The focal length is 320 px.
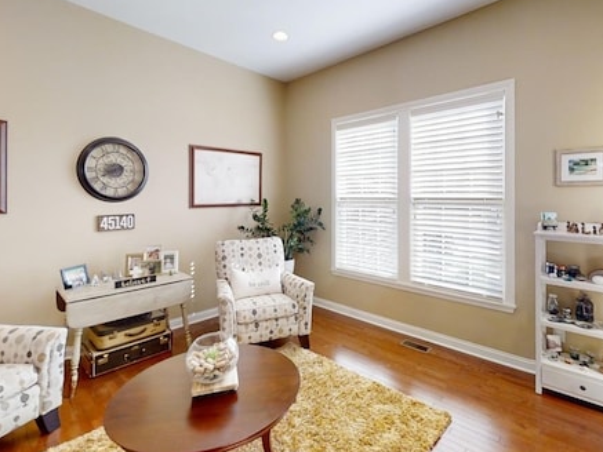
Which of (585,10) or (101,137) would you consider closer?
(585,10)

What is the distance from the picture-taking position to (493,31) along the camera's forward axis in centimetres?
250

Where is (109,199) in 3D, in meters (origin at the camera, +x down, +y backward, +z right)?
(-0.25, -3.06, -1.72)

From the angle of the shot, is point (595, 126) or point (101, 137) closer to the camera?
point (595, 126)

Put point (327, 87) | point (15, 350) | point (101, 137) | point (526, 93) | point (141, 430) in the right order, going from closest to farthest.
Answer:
point (141, 430), point (15, 350), point (526, 93), point (101, 137), point (327, 87)

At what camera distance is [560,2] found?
7.09ft

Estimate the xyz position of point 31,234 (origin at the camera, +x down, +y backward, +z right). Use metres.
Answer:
(0.07, -2.71, -2.11)

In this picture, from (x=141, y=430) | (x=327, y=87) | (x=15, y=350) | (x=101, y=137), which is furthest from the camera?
(x=327, y=87)

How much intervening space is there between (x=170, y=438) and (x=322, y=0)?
300 cm

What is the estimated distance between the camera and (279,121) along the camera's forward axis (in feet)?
14.3

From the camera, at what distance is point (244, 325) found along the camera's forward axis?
8.89ft

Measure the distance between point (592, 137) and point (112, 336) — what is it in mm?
3834

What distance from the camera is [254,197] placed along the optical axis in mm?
4122

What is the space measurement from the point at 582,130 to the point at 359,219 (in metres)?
2.09

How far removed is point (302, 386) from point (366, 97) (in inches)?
113

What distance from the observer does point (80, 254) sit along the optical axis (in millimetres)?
2949

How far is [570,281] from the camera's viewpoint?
6.42ft

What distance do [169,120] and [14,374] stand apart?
2.43m

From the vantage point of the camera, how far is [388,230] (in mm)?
3345

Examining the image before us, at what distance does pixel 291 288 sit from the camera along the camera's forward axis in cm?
301

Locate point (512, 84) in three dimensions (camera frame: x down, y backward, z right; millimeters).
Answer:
(-1109, -2391, 1662)

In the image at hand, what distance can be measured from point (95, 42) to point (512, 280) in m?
4.06
